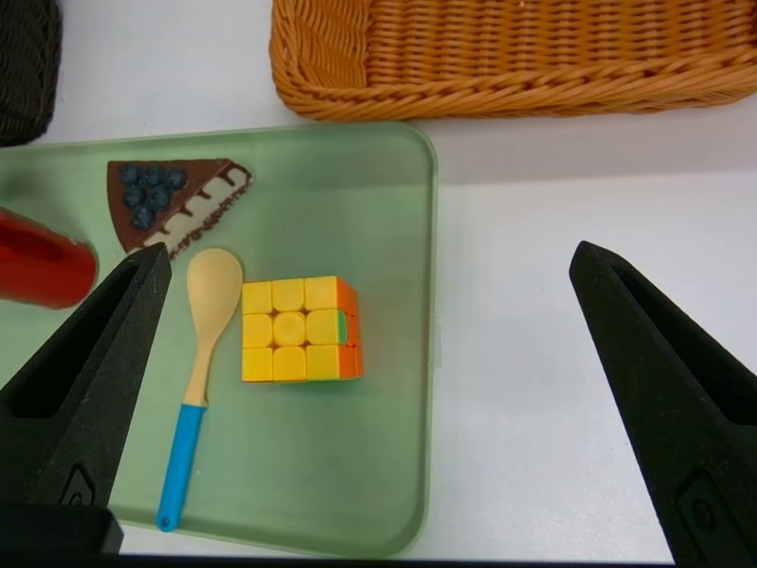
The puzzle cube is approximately 6.9 cm in width.
